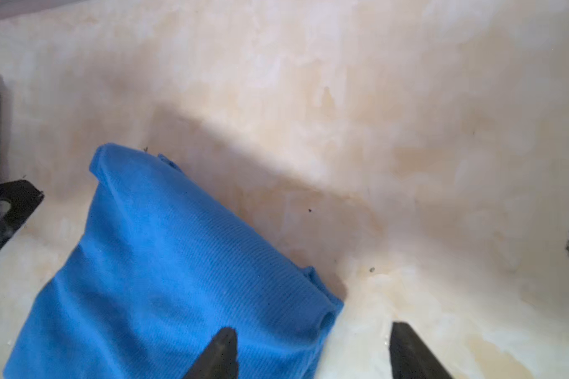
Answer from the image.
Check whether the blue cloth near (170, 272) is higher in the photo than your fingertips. Yes.
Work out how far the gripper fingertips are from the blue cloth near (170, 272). 9.1 centimeters.
